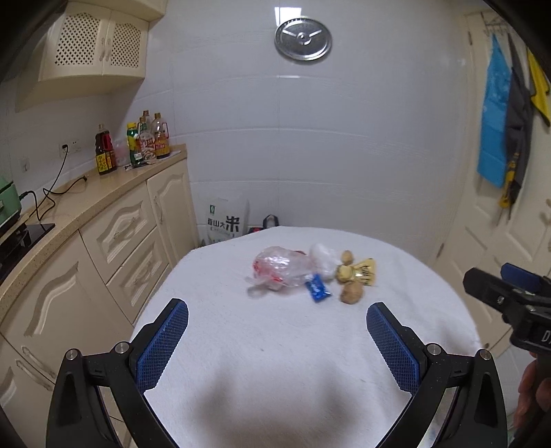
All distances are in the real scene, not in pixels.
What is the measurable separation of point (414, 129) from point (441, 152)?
0.225 m

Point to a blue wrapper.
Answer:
(318, 290)

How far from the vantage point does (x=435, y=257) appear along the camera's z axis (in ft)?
3.843

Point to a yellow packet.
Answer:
(365, 272)

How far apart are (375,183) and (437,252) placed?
2.205 ft

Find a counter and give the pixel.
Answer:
[103, 193]

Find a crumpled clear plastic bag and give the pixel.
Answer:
[281, 266]

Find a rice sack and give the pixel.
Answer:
(224, 222)

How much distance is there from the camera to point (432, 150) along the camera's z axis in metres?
0.941

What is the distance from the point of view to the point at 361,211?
4.037 feet

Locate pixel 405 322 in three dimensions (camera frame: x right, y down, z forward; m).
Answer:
(0.217, 0.145, 0.284)

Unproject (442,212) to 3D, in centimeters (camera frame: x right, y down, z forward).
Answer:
(106.6, -14.2, 105.1)

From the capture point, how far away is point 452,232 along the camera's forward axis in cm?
105.4

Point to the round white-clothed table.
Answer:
(276, 345)

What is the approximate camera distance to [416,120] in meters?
0.909

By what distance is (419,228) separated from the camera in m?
1.143

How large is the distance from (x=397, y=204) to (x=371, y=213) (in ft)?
0.588

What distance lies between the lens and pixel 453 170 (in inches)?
36.50

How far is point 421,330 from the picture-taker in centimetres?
25.6
